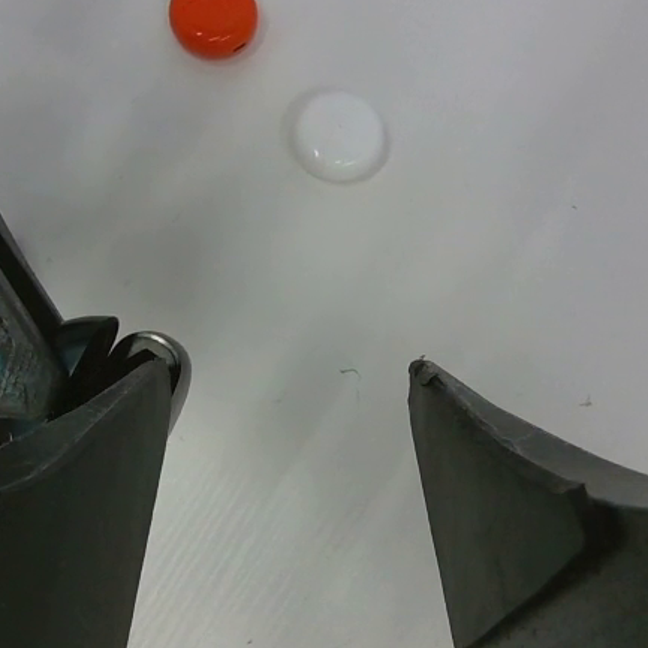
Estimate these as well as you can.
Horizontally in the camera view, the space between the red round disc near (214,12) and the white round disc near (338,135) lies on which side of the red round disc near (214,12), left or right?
right

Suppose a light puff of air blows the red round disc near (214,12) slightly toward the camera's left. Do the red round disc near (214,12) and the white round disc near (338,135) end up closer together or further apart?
further apart

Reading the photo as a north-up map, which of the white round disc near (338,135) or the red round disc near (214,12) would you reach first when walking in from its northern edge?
the red round disc

